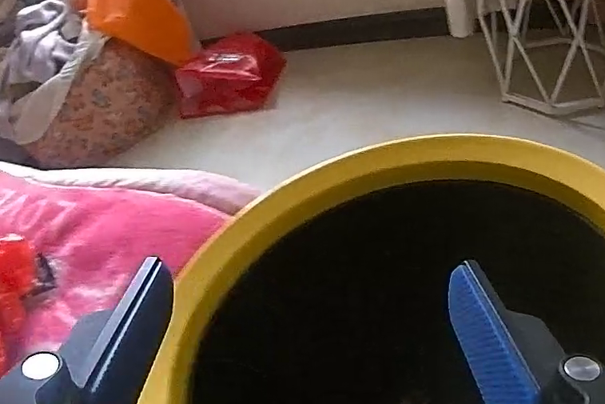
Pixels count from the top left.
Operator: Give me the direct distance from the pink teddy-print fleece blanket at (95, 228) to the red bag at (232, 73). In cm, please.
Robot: ~115.7cm.
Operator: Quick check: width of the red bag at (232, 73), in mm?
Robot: ~355mm.
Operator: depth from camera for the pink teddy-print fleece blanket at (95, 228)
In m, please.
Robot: ~0.374m.
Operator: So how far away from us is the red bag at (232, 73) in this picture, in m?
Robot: ~1.493m.
